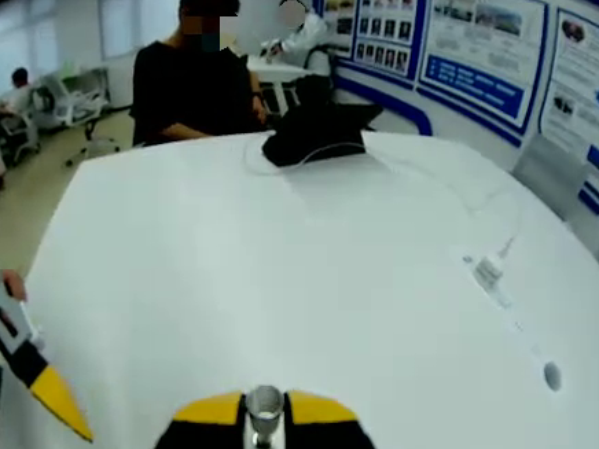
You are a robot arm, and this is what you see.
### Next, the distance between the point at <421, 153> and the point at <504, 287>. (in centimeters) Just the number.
45.2

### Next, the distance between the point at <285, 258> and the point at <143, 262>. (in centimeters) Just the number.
16.3

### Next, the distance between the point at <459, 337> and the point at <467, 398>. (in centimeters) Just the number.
7.2

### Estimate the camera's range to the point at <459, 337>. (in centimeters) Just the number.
26.0

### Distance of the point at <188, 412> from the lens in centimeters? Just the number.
7.0

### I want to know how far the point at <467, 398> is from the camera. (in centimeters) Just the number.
20.2

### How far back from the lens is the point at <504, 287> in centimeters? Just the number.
33.1

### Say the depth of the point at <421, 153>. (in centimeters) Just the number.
69.4

